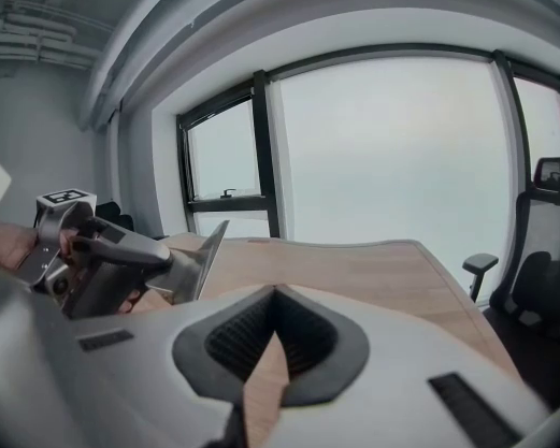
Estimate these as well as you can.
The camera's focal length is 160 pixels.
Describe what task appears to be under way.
A hand-held gripper device seems to be in use over a desk, with another similar device at the left, but the exact task is unclear.

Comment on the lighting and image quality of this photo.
Bright light comes through the windows while the room is dimmer, and the wide-angle view is distorted and slightly soft.

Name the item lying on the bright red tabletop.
The tabletop is light wood, not red.

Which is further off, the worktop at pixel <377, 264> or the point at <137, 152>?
The point at <137, 152>.

